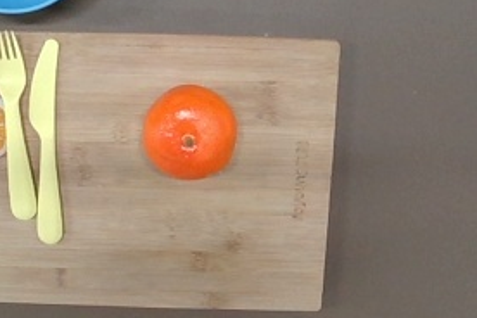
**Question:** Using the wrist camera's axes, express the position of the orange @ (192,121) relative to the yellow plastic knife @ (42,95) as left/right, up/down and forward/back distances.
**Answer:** 12.4 cm right, 2.5 cm down, 4.9 cm back

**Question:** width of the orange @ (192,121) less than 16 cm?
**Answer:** yes

